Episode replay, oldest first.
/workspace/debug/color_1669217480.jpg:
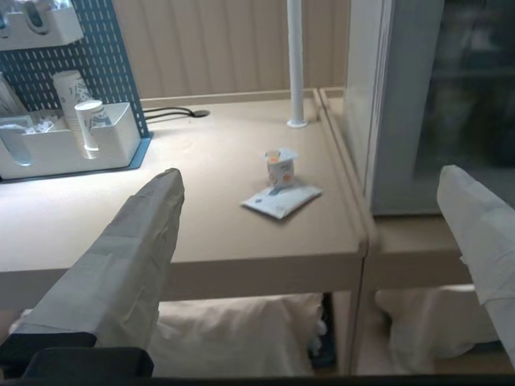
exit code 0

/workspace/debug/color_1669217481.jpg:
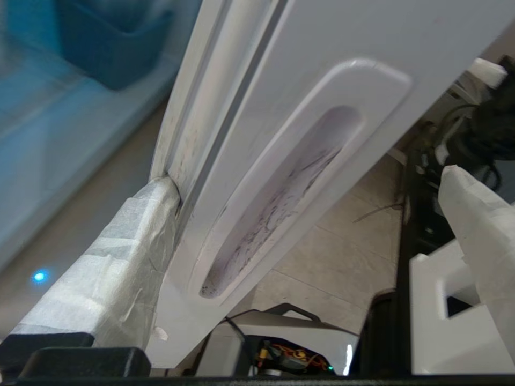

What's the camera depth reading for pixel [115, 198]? roughly 0.429 meters
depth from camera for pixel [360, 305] roughly 1.439 meters
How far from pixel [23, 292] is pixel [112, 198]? roughly 0.134 meters
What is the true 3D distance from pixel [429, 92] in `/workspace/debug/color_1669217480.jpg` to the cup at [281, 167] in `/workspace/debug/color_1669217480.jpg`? roughly 0.286 meters
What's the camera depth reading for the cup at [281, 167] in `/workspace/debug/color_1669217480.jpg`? roughly 0.656 meters
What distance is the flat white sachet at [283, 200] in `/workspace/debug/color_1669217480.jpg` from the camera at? roughly 0.642 meters
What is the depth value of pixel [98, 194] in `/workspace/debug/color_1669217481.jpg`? roughly 0.423 meters
